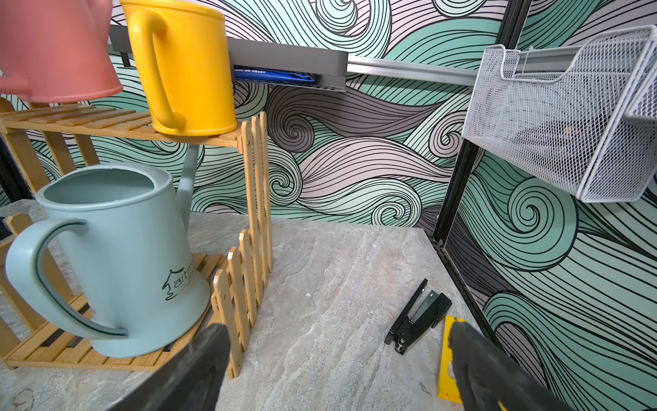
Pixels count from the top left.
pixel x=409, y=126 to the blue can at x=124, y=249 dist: 58 cm
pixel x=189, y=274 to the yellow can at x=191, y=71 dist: 25 cm
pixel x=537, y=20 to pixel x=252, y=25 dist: 59 cm
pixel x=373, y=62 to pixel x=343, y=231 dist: 37 cm
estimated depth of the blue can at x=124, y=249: 25 cm
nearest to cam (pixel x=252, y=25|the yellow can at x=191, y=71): the yellow can at x=191, y=71
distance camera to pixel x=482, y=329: 42 cm
